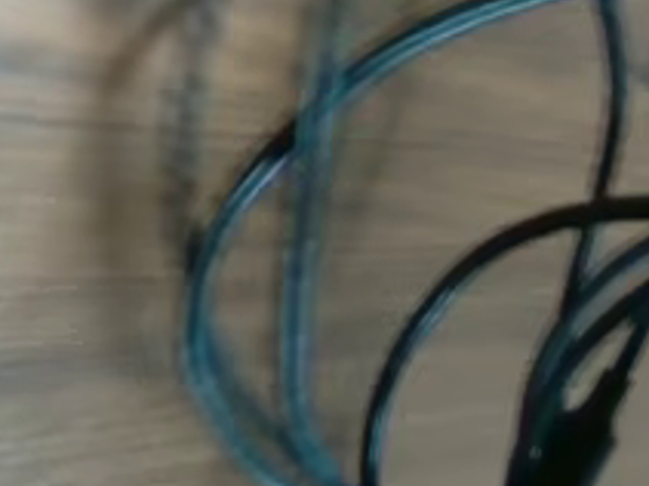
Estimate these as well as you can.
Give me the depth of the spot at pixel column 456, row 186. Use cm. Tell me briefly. The spot at pixel column 456, row 186 is at a depth of 28.3 cm.
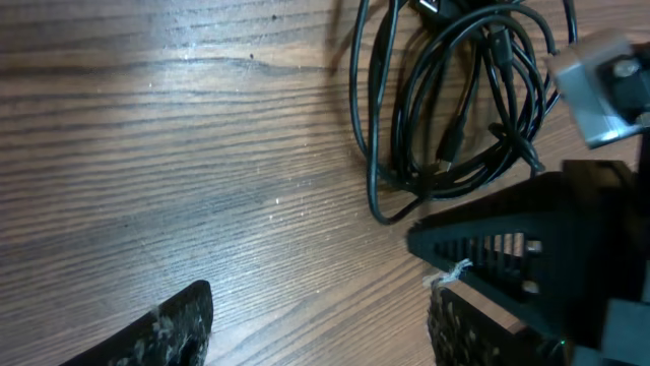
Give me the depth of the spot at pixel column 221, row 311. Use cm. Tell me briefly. The spot at pixel column 221, row 311 is at a depth of 19.8 cm.
